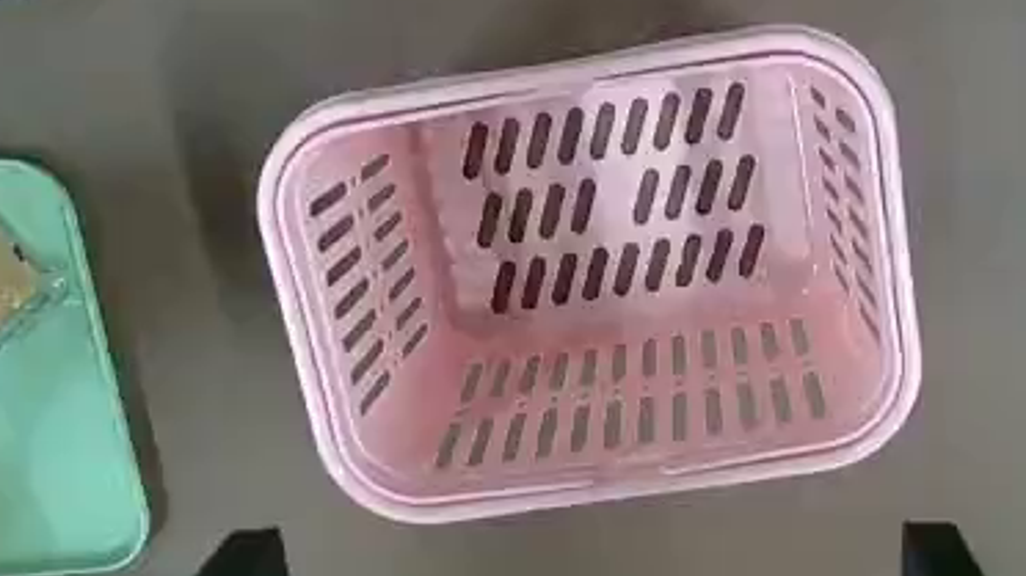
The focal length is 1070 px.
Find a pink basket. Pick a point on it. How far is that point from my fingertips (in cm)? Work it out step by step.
Where the fingertips would meet: pixel (604, 533), depth ≈ 15.6 cm
Pink basket: pixel (588, 279), depth ≈ 62.5 cm
Forward = object depth - fingertip depth = 62.5 - 15.6 = 46.9 cm
Right of the fingertips ≈ -3.5 cm
Down from the fingertips ≈ 1.6 cm
Distance = sqrt(forward^2 + right^2 + down^2) = sqrt(46.9^2 + (-3.5)^2 + 1.6^2) = 47.1 cm
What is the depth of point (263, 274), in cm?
62.8
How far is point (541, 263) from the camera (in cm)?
62.3
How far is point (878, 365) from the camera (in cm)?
49.4
